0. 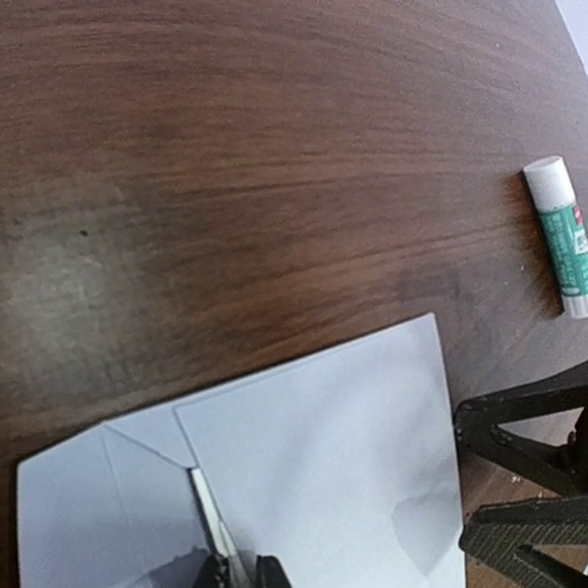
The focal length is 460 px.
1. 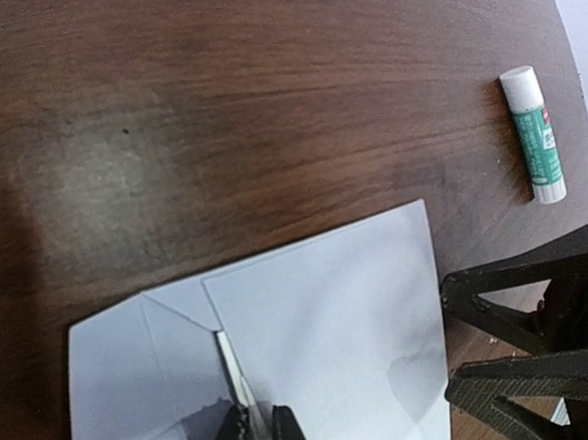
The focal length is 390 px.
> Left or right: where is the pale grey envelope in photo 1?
left
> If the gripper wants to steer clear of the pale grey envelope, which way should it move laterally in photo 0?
right
